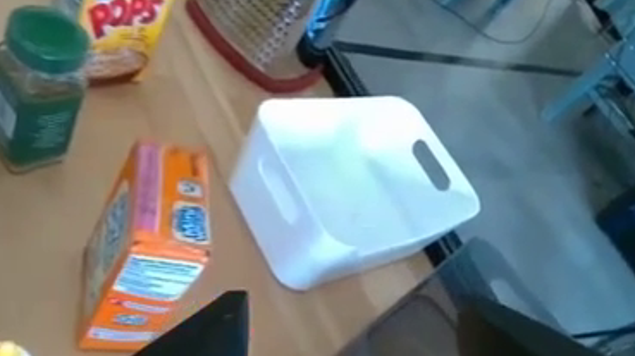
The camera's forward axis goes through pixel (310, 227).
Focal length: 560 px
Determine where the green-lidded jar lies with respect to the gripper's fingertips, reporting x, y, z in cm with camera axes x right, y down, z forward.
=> (-17.0, -10.2, 21.8)
